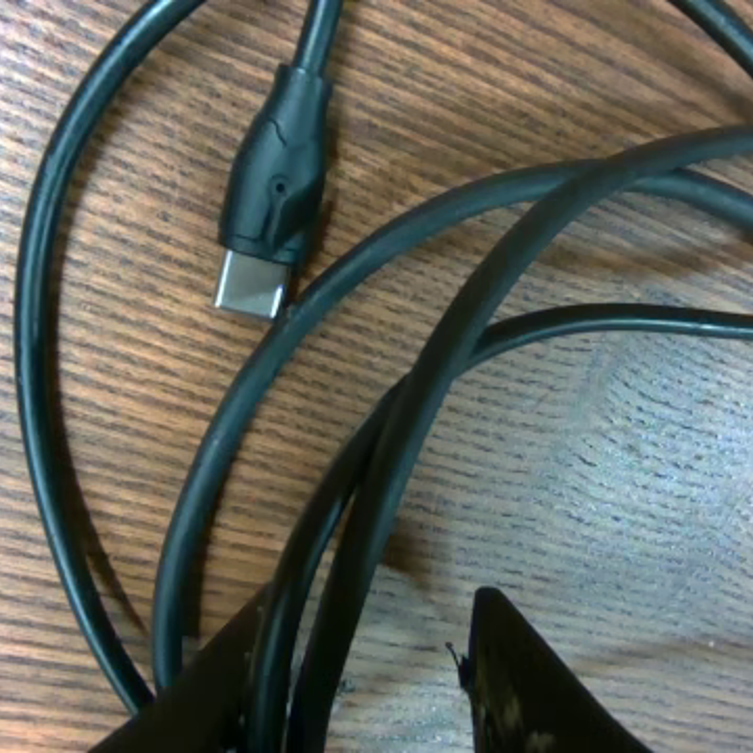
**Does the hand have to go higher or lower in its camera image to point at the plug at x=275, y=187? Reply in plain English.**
In the picture, up.

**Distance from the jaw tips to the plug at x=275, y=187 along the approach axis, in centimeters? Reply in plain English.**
It's 0.8 centimeters.

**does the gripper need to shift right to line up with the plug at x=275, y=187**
Nope.

